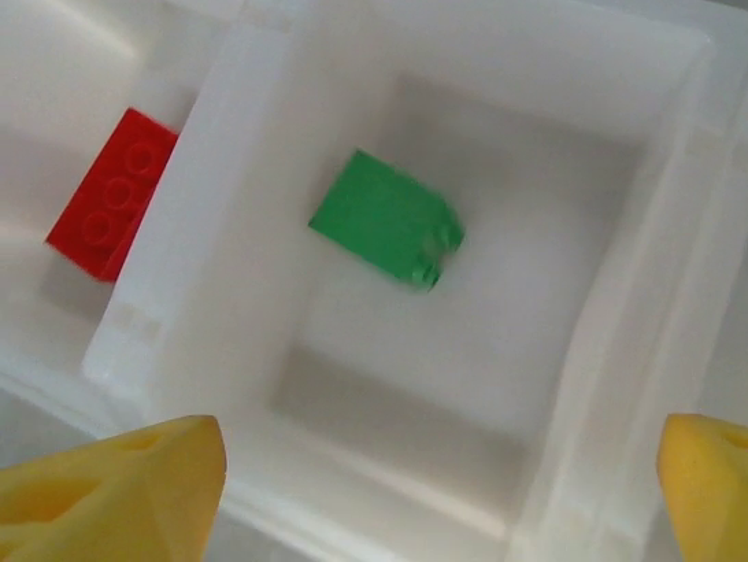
Please tell me how far I should go up or down in the end effector's frame to center on the tray at (685, 178). Give it in metres. Just the number. Positive means up. -> 0.032
Question for the scene: gripper goes 0.02 metres ahead in its facing direction — is the tray at (685, 178) still beyond it? -> yep
